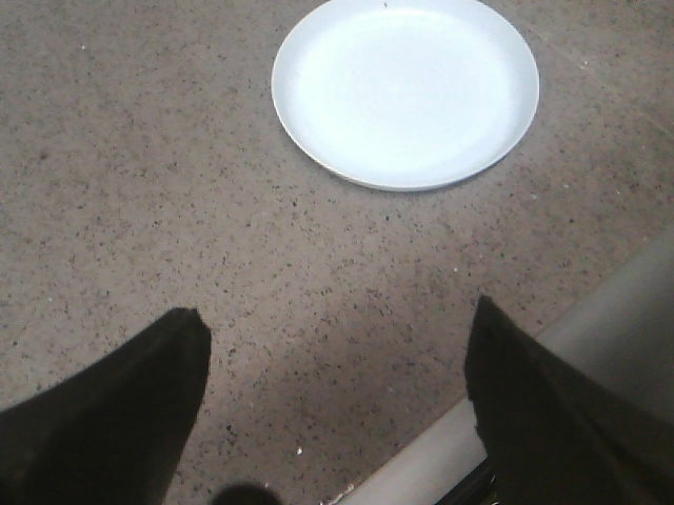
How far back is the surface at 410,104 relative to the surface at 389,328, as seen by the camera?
0.068 meters
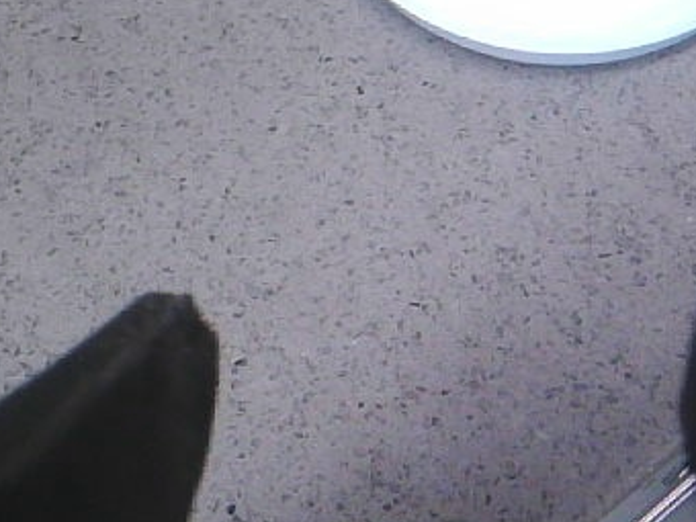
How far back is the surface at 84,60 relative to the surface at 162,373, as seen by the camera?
0.261 meters
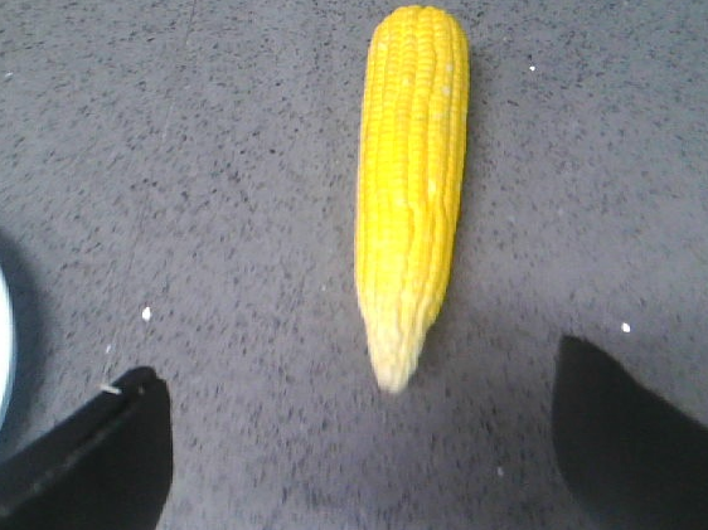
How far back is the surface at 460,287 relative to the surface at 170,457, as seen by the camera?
0.177 meters
